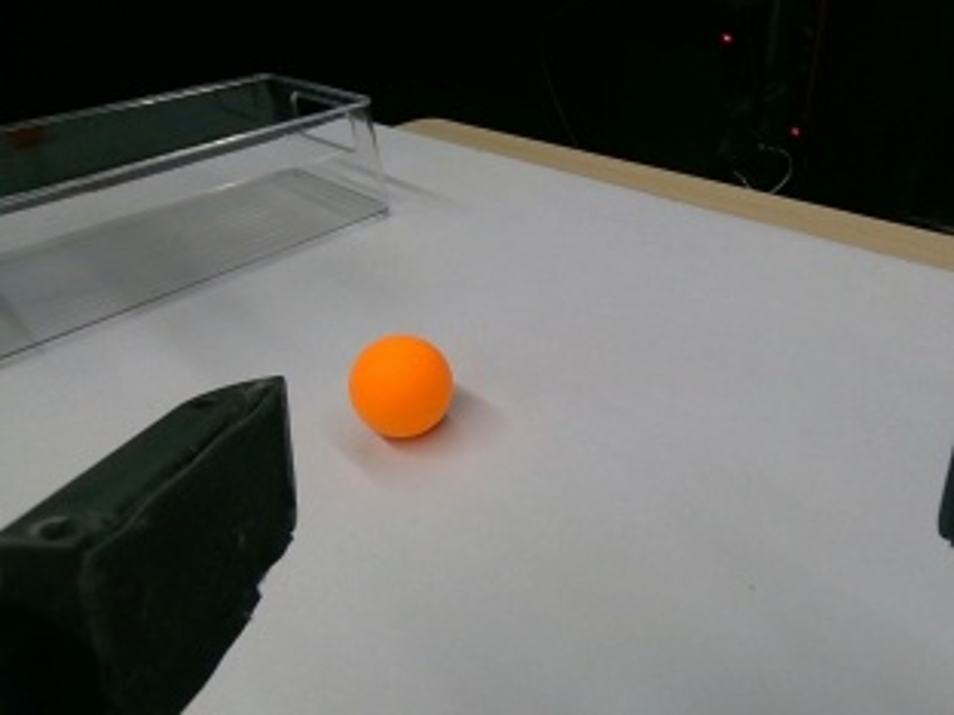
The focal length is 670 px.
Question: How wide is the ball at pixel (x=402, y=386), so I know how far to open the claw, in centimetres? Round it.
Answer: It measures about 4 cm.

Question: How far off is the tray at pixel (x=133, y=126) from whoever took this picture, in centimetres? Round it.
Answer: Estimated at 44 cm.

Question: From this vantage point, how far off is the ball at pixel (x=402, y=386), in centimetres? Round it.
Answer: Somewhere near 24 cm.

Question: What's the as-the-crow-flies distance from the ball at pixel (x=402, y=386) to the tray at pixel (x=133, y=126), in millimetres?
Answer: It comes to 342 mm.

